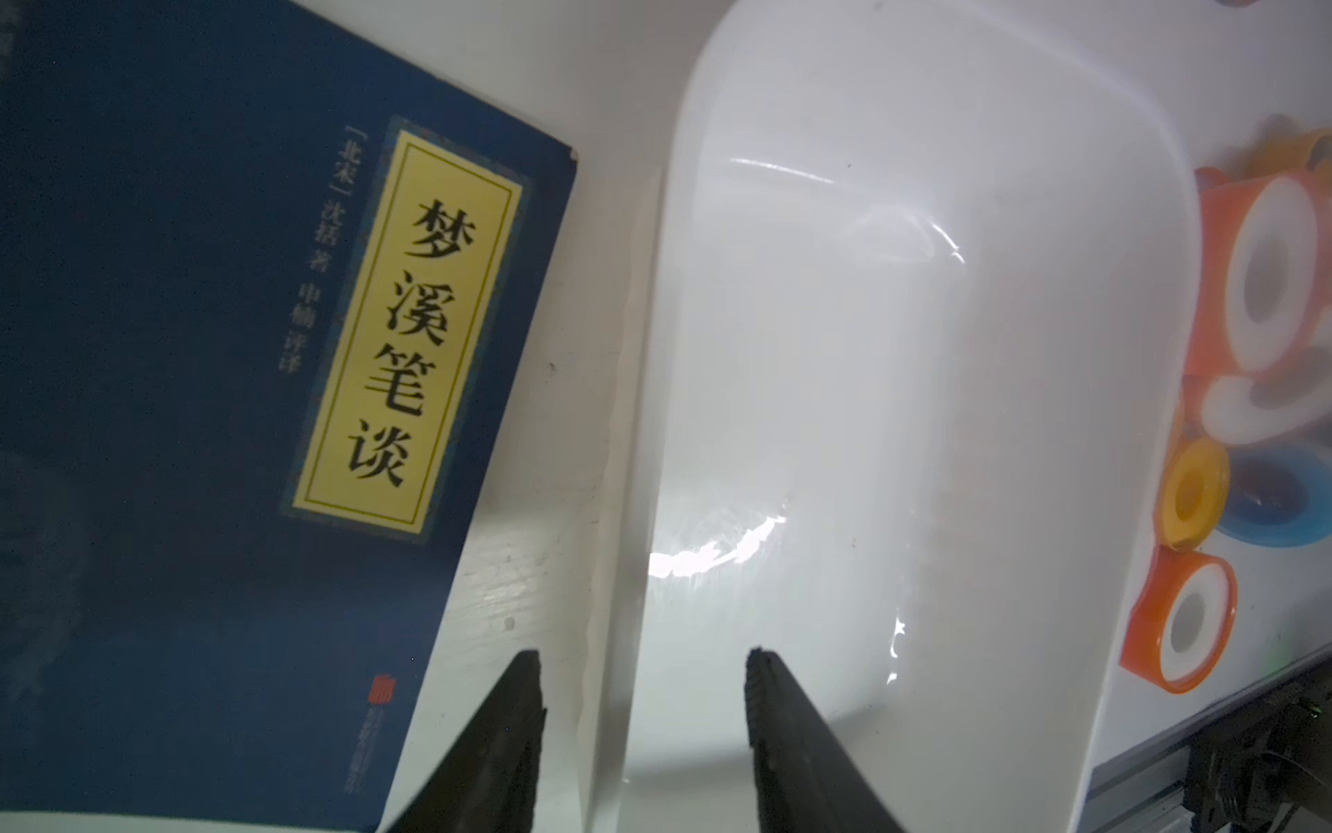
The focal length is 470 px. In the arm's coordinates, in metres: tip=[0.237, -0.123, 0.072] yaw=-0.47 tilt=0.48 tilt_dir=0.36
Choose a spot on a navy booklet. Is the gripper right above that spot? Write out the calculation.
Navy booklet: pixel (279, 221)
Where the gripper would land: (596, 552)
Offset right in the image ~ -0.075 m
Offset up in the image ~ 0.090 m
Image right, in the arm's axes = (cos(yaw), sin(yaw)) = (cos(-0.47), sin(-0.47)) = (0.892, -0.453)
Image up, in the arm's axes = (-sin(yaw), cos(yaw)) = (0.453, 0.892)
Move = offset right * image right + offset up * image up = -0.075 * (0.892, -0.453) + 0.090 * (0.453, 0.892) = (-0.026, 0.114) m
Target = tip + move = (0.237, -0.123) + (-0.026, 0.114) = (0.211, -0.009) m
Distance to move = sqrt((-0.026)**2 + 0.114**2) = 0.117 m
Lined up (within 0.02 m)? 0.117 >= 0.02, so no
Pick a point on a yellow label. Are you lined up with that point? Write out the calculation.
Yellow label: pixel (437, 241)
Where the gripper would land: (596, 552)
Offset right in the image ~ -0.041 m
Offset up in the image ~ 0.088 m
Image right, in the arm's axes = (cos(yaw), sin(yaw)) = (cos(-0.47), sin(-0.47)) = (0.892, -0.453)
Image up, in the arm's axes = (-sin(yaw), cos(yaw)) = (0.453, 0.892)
Move = offset right * image right + offset up * image up = -0.041 * (0.892, -0.453) + 0.088 * (0.453, 0.892) = (0.003, 0.097) m
Target = tip + move = (0.237, -0.123) + (0.003, 0.097) = (0.240, -0.026) m
Distance to move = sqrt(0.003**2 + 0.097**2) = 0.097 m
Lined up (within 0.02 m)? 0.097 >= 0.02, so no
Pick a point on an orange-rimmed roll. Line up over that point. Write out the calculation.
Orange-rimmed roll: pixel (1181, 620)
Where the gripper would land: (596, 552)
Offset right in the image ~ 0.306 m
Offset up in the image ~ -0.071 m
Image right, in the arm's axes = (cos(yaw), sin(yaw)) = (cos(-0.47), sin(-0.47)) = (0.892, -0.453)
Image up, in the arm's axes = (-sin(yaw), cos(yaw)) = (0.453, 0.892)
Move = offset right * image right + offset up * image up = 0.306 * (0.892, -0.453) + (-0.071) * (0.453, 0.892) = (0.241, -0.202) m
Target = tip + move = (0.237, -0.123) + (0.241, -0.202) = (0.478, -0.325) m
Distance to move = sqrt(0.241**2 + (-0.202)**2) = 0.314 m
Lined up before moving (within 0.02 m)? 0.314 >= 0.02, so no
